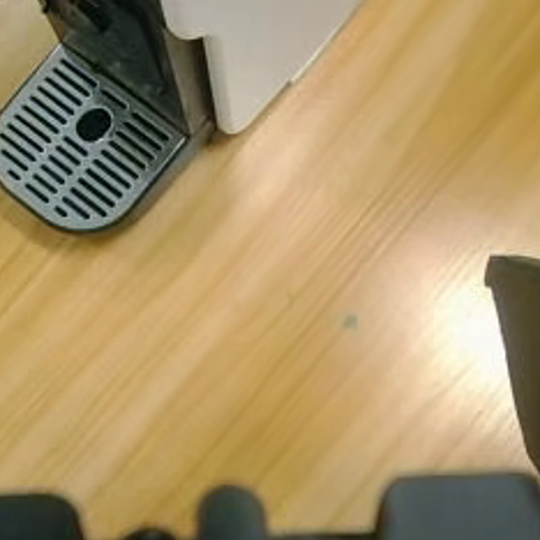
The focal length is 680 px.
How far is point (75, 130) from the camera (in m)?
0.335
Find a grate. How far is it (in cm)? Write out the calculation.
Position in the image: (81, 151)
Edge pixels: (12, 101), (144, 198)
Span in the image = sqrt((144 - 12)^2 + (198 - 101)^2) = 164 px
Actual span ≈ 8.4 cm
Distance = focal length * actual span / span in the image = 680 * 8.4 / 164 = 34.8 cm
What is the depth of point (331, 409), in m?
0.333
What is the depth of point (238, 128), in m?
0.343
